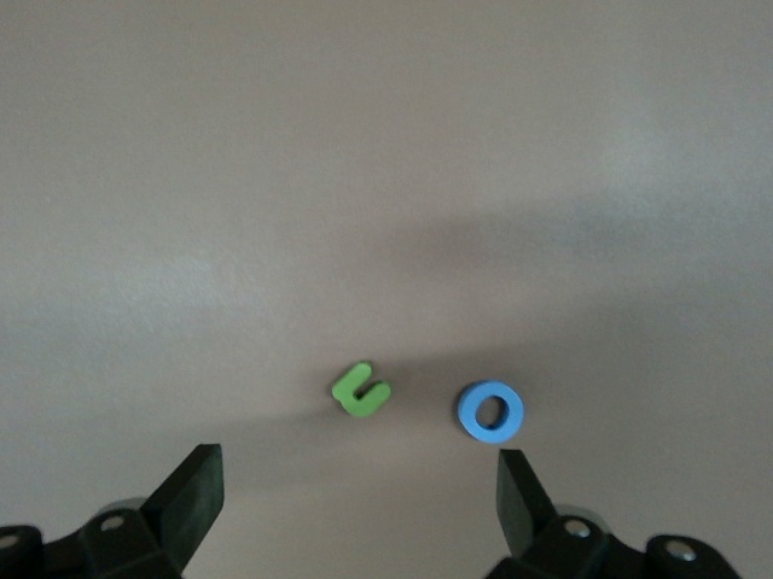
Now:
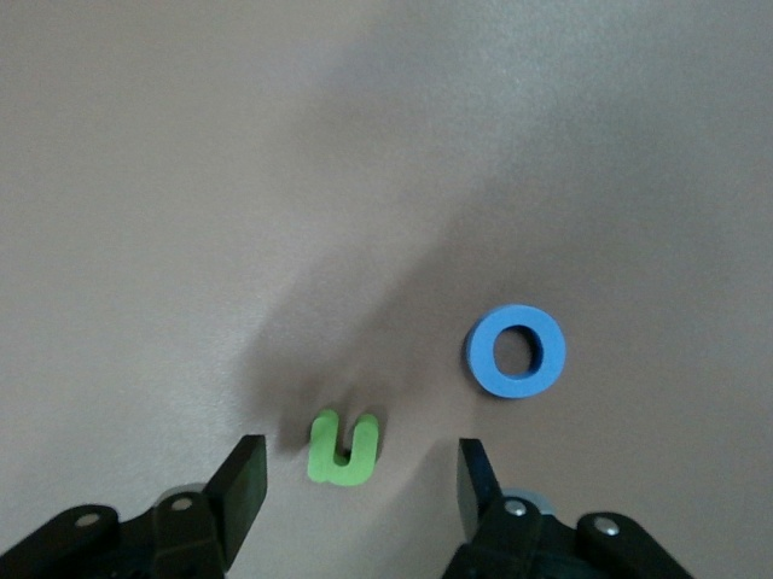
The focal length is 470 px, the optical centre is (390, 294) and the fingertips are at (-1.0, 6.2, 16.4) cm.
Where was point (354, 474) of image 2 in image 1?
[363, 409]
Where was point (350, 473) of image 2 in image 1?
[360, 407]
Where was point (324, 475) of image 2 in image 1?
[342, 397]
